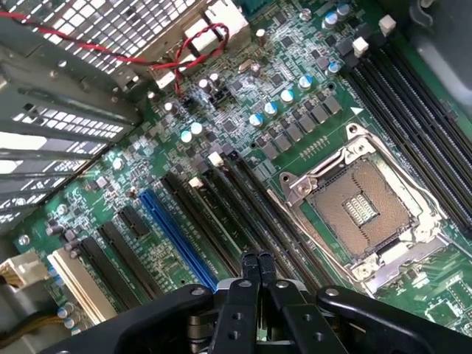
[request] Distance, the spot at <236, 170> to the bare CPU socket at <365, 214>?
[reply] 94 mm
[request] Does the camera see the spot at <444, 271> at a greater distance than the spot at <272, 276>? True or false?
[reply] True
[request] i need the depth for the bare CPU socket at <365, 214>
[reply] 197 mm
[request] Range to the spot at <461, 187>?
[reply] 187 mm
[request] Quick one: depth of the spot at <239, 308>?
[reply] 91 mm
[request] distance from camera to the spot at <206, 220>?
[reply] 206 mm
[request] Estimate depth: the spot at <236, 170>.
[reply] 206 mm
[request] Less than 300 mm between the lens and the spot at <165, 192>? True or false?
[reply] True
